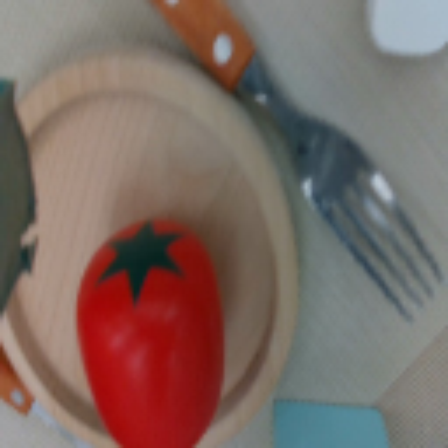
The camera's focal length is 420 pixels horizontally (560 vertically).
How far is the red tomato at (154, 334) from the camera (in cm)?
14.3
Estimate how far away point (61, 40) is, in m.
0.162
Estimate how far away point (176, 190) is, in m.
0.170
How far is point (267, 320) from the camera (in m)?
0.183
